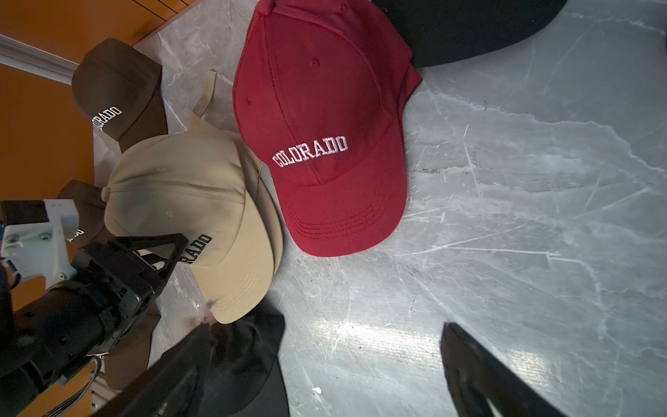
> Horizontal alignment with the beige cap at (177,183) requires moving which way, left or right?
left
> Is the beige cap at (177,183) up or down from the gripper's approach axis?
down
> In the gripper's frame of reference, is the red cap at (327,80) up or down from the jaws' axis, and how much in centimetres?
8.7 cm up
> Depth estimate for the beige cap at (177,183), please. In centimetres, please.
about 29.7 cm
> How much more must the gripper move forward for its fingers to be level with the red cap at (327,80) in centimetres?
about 14.9 cm
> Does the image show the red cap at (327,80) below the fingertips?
no
